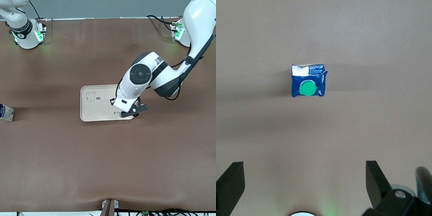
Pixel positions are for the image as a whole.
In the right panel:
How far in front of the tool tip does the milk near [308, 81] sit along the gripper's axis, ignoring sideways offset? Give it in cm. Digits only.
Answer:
26
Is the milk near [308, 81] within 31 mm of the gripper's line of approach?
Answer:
No
